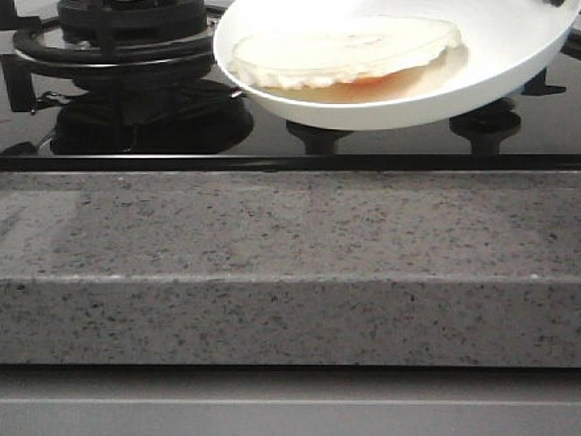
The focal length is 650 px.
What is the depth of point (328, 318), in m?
0.237
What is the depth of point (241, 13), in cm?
35.4
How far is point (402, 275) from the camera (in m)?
0.232
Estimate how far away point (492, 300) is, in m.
0.233
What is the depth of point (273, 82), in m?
0.273
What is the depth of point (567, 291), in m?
0.231
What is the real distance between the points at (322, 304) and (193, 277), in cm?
4.7
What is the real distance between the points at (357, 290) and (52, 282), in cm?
11.0
